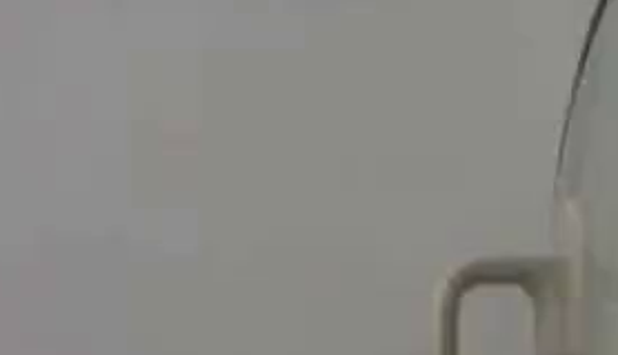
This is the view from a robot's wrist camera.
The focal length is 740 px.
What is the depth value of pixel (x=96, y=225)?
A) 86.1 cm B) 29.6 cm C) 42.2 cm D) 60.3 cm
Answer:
D
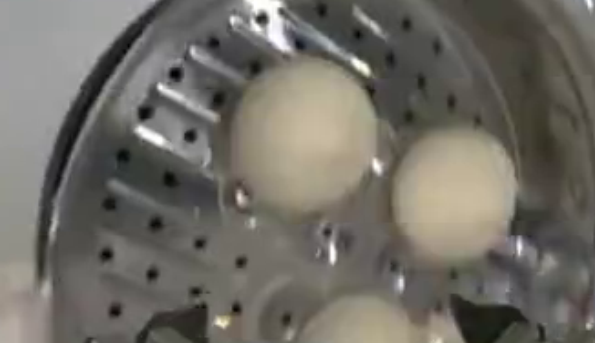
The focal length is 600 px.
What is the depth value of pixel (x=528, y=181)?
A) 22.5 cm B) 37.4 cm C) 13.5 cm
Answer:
B
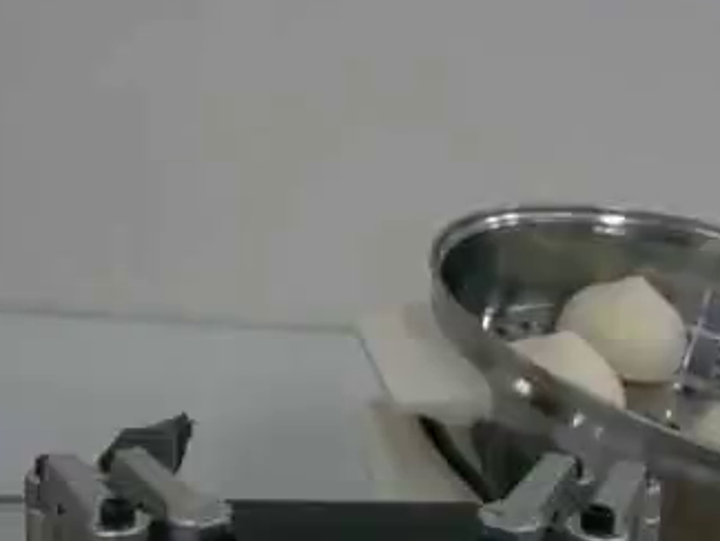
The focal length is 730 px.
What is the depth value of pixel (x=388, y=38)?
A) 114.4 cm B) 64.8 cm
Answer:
B
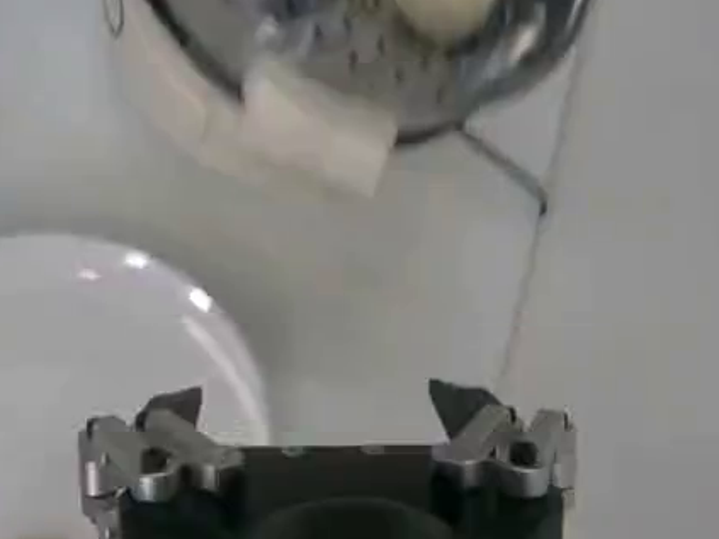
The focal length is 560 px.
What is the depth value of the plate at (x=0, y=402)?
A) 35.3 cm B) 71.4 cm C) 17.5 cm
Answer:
A
